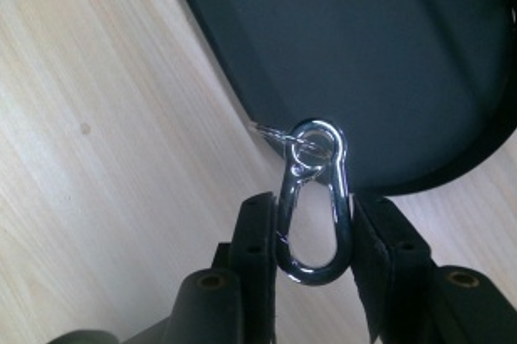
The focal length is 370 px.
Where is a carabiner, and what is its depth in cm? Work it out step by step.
Position in the image: (304, 165)
Edges: (279, 202), (348, 202)
Apparent size = 348 - 279 = 69 px
True size ≈ 1.9 cm
Depth = focal length · true size / apparent size = 370 · 1.9 / 69 = 10.2 cm
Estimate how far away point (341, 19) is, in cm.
19.7
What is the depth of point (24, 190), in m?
0.213
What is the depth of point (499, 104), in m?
0.201
